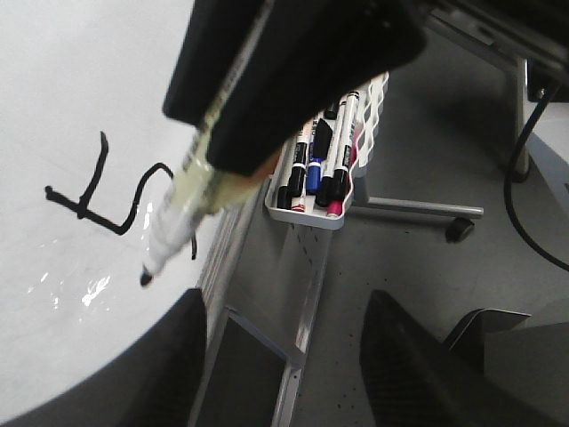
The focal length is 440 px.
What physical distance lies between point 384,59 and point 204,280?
18.3 centimetres

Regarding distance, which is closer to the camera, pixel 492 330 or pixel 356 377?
pixel 492 330

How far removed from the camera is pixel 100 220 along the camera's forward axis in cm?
24.7

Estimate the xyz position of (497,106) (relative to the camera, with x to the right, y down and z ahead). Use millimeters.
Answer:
(632, -266, 1315)

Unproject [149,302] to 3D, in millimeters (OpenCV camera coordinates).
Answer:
(-77, 60, 249)

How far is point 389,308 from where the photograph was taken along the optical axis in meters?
0.100

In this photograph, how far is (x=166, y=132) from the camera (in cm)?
28.2

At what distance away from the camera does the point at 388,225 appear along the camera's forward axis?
1176 millimetres

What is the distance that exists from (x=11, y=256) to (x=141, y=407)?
0.190m

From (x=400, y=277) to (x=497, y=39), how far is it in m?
1.046

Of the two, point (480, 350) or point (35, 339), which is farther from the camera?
point (480, 350)

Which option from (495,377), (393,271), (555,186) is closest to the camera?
(555,186)

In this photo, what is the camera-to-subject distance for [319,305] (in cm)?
109.0

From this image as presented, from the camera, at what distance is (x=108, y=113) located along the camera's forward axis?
26.5cm

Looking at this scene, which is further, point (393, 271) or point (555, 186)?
point (393, 271)

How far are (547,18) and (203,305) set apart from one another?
10.3 cm

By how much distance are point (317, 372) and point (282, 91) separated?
0.991 m

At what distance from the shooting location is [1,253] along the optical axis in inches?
8.53

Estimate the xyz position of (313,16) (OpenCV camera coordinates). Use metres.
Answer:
(0.007, -0.044, 0.109)

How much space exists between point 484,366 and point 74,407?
33.81 inches

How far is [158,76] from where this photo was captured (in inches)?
11.41

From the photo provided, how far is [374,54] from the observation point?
131mm

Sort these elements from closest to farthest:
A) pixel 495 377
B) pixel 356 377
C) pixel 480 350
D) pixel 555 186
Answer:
pixel 555 186, pixel 495 377, pixel 480 350, pixel 356 377
